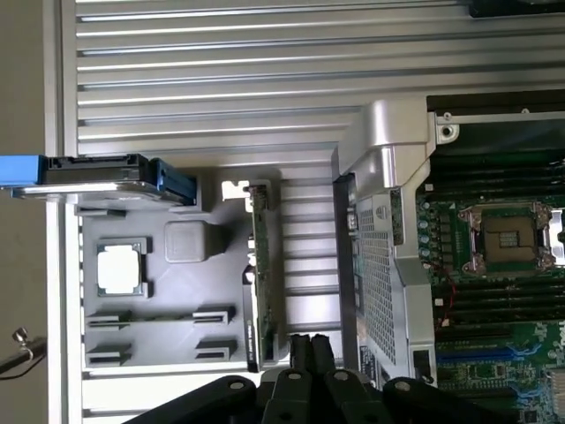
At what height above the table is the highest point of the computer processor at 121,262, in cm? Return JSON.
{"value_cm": 2.3}

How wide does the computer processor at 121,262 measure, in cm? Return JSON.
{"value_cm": 4.9}

